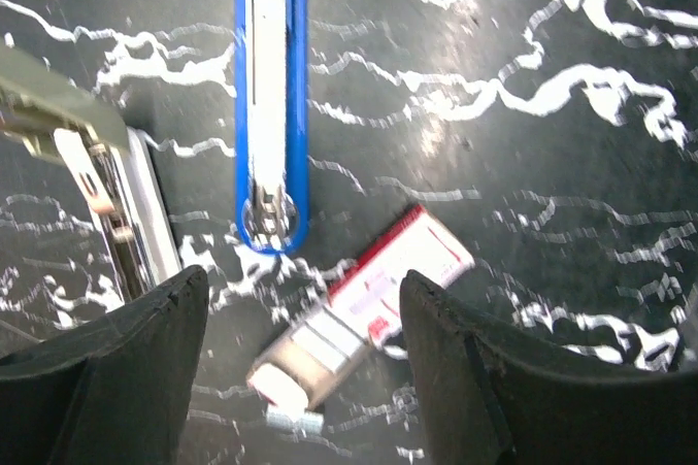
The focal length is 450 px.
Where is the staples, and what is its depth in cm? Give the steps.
Location: (386, 285)
Edge pixels: (330, 288), (384, 343)
Size in pixels = √((384 - 330)² + (343 - 288)²) = 77 px
Real size ≈ 3.9 cm
Distance = focal length · real size / size in pixels = 450 · 3.9 / 77 = 22.8 cm
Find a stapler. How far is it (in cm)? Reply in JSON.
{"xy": [269, 104], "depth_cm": 19.5}
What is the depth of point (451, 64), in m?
0.216
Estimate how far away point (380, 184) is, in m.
0.230
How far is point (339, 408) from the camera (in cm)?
26.0
